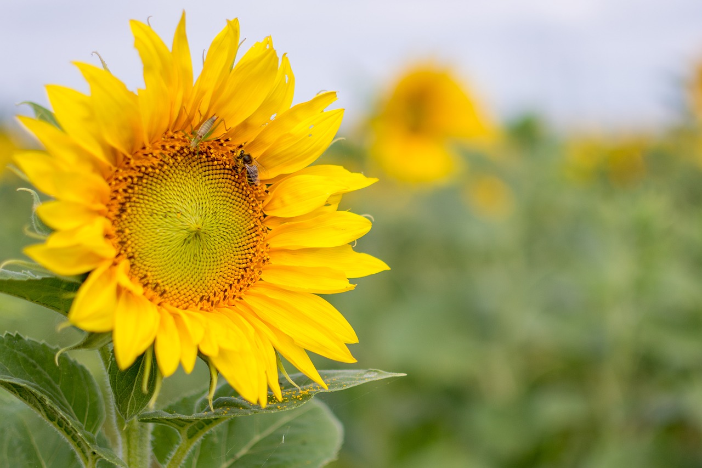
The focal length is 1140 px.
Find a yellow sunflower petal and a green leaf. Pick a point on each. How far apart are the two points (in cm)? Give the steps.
Yellow sunflower petal: pixel (154, 80), depth ≈ 42.9 cm
Green leaf: pixel (244, 407), depth ≈ 43.0 cm
Difference across the image ≈ 12.7 cm
Depth difference = 43.0 - 42.9 = 0.1 cm
Total distance = √(difference across the image² + depth difference²) = √(12.7² + 0.1²) = 12.7 cm
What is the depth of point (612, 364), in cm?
112.8
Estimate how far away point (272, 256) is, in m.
0.483
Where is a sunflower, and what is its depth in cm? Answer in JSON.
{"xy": [201, 210], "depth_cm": 46.8}
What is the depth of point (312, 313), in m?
0.462
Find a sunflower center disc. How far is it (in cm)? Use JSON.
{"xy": [188, 223], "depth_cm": 46.0}
